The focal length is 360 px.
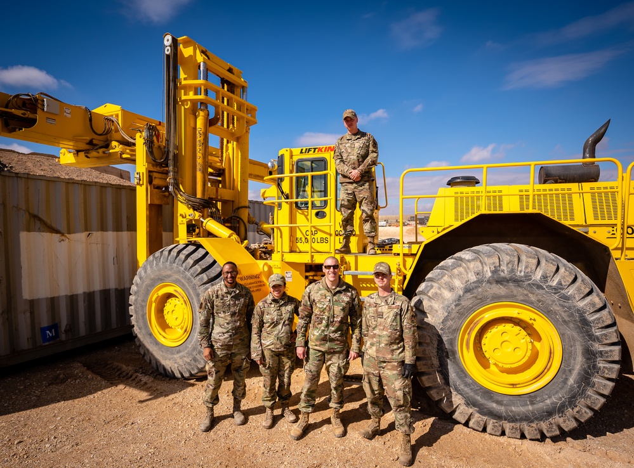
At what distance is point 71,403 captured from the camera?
4410mm

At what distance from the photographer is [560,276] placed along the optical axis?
3467 millimetres

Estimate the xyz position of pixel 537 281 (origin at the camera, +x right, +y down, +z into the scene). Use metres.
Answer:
(2.15, 0.47, 3.50)

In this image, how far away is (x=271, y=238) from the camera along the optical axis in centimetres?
688

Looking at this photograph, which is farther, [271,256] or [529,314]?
[271,256]

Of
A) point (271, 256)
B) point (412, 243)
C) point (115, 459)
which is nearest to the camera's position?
point (115, 459)

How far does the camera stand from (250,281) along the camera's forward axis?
4969 mm

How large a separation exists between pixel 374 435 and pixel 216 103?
16.9ft

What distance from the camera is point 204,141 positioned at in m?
5.74

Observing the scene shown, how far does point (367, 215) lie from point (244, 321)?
2062 mm

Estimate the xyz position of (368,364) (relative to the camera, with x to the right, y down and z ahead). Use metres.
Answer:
(0.51, 1.30, 3.59)

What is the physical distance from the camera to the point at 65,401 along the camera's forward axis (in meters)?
4.46

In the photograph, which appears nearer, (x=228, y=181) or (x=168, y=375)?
(x=168, y=375)

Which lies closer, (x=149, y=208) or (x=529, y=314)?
(x=529, y=314)

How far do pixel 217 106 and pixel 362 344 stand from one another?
4.38m

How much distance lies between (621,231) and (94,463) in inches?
226

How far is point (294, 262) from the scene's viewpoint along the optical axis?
5160 millimetres

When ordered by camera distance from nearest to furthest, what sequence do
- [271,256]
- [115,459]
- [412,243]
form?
[115,459], [412,243], [271,256]

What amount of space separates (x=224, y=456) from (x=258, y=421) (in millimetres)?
629

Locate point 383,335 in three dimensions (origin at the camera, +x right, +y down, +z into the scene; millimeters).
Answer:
(648, 994, 3527)

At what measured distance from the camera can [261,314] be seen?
13.1ft

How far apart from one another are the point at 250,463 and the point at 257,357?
3.31 feet

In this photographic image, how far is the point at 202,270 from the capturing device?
496 centimetres
